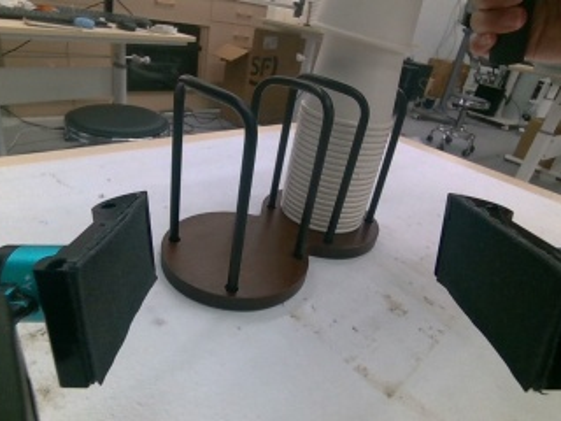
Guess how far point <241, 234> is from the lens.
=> 8.6 in or so.
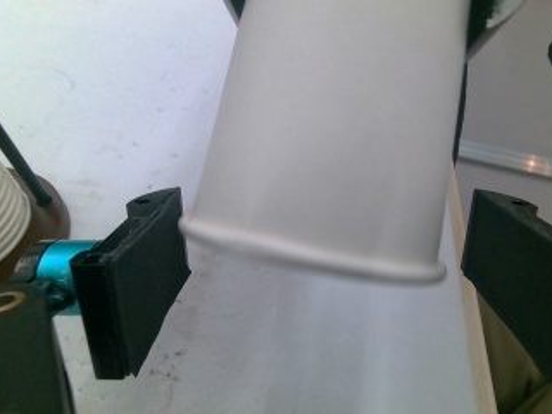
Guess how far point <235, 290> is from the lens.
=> 8.1 in or so.
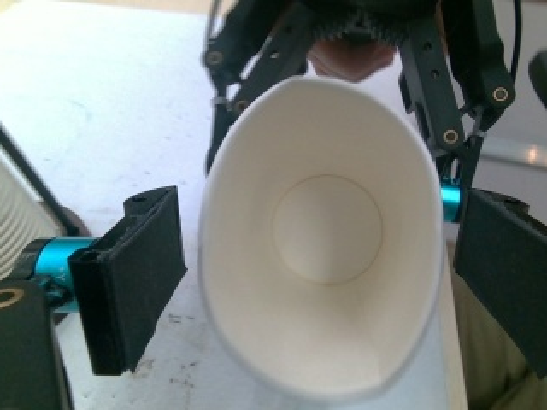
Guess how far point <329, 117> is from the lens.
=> 4.5 in or so.
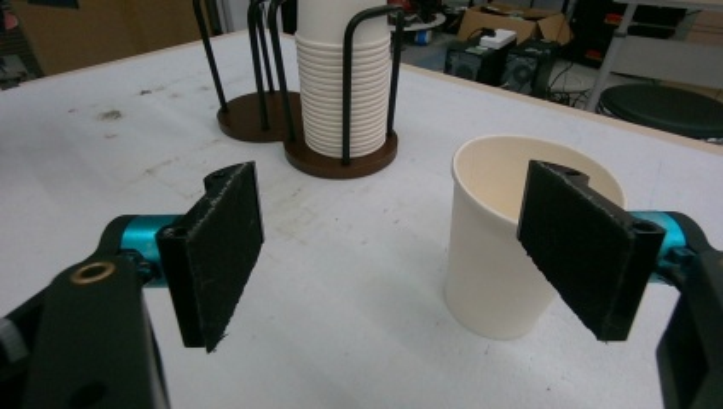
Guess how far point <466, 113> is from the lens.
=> 16.6 in or so.
